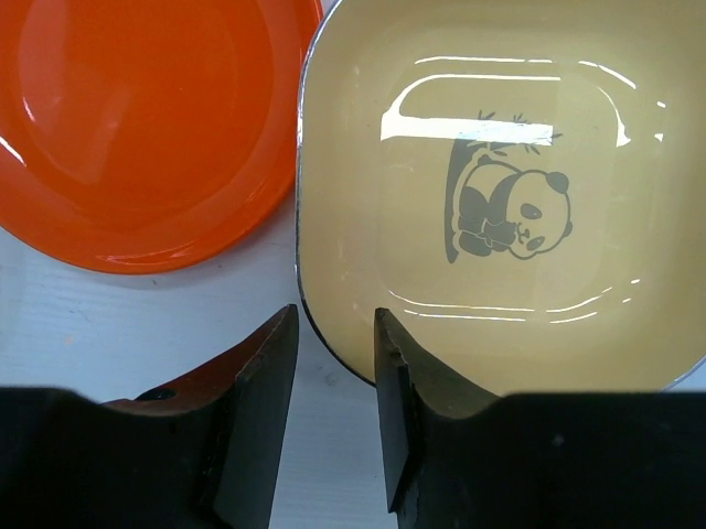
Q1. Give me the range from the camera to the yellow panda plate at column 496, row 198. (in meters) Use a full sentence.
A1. The z-distance from the camera to the yellow panda plate at column 496, row 198 is 0.164m.

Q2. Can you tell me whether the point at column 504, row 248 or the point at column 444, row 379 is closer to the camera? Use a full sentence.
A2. Measured from the camera, the closer of the point at column 504, row 248 and the point at column 444, row 379 is the point at column 444, row 379.

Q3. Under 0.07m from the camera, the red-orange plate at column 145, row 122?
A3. nope

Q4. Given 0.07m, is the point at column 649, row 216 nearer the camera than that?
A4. nope

